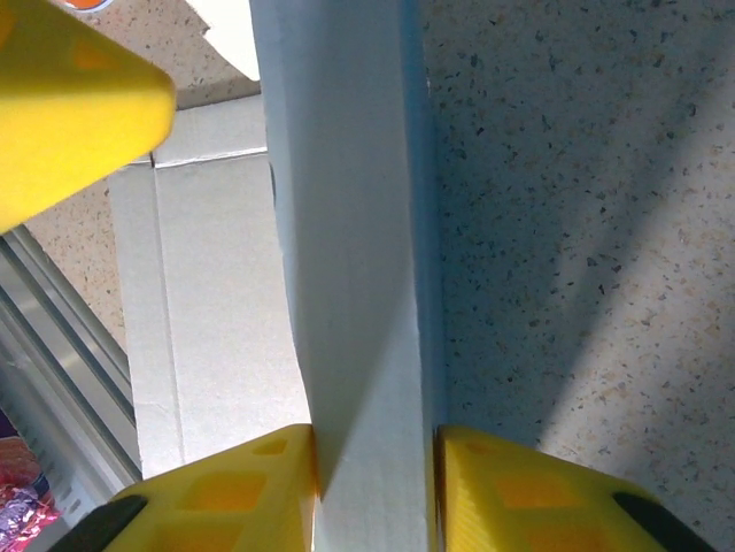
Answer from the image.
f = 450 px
distance from camera to point (33, 352)? Tell me briefly.
Answer: Roughly 12.3 in.
How far is point (261, 216) to point (515, 483)? Tell me briefly.
Answer: ~7.6 in
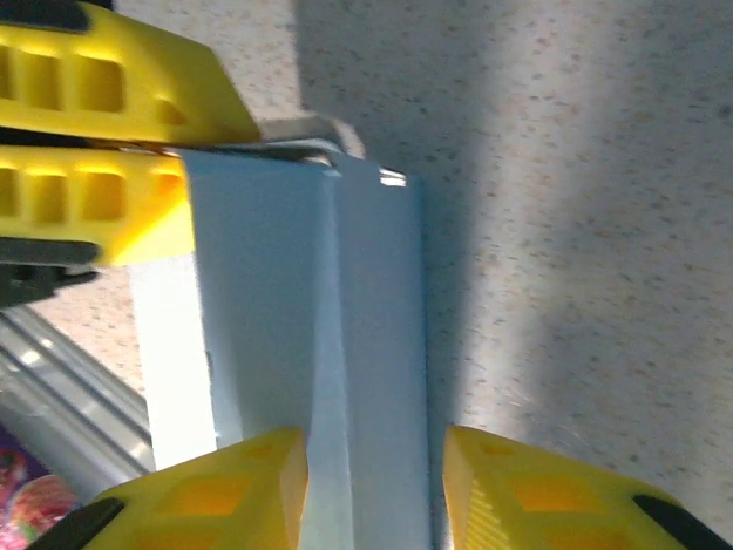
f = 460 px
distance from camera to point (241, 503)? Tell me briefly.
Answer: Roughly 2.5 in.
How far is point (53, 188) to point (563, 43)? Tell me briefly.
Answer: ~7.2 in
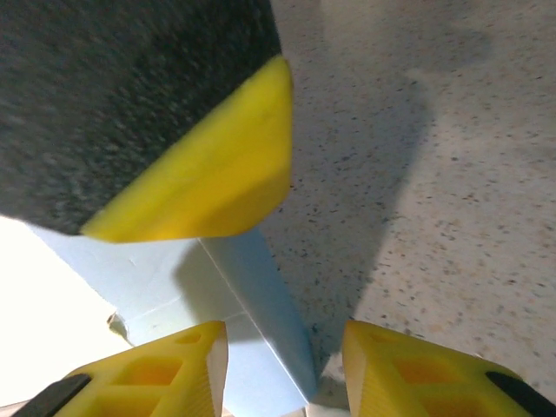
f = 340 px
distance from camera to point (142, 364)? Tell me briefly.
Answer: Roughly 2.8 in.
How far is point (49, 216) to point (510, 148)? Tell me briefly.
Answer: ~8.6 in
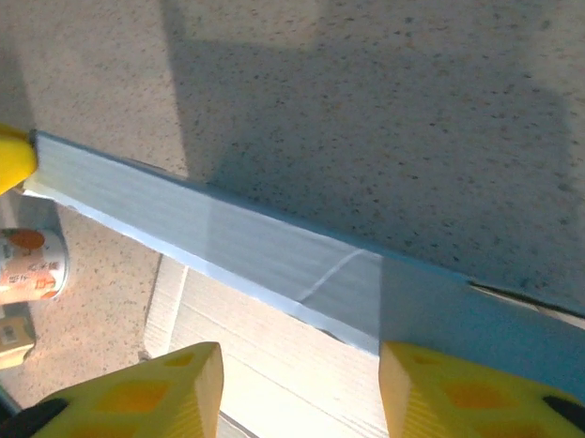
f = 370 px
distance from camera to point (268, 313)? Tell me briefly.
Answer: Roughly 10.3 in.
How far is point (330, 316) to point (469, 123)? Tell me briefly.
Answer: ~6.3 in
